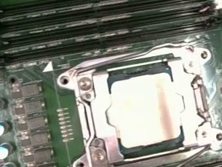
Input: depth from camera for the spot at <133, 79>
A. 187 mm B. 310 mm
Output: A
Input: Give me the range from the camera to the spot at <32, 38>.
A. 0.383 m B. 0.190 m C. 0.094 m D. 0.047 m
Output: B
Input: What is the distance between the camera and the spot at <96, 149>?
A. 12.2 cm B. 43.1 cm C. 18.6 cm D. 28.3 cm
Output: C
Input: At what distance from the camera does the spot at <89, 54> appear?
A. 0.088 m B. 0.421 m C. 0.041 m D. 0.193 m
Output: D
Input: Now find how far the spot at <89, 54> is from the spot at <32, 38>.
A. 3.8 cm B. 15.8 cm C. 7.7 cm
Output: A
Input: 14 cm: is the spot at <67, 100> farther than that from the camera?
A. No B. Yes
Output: B
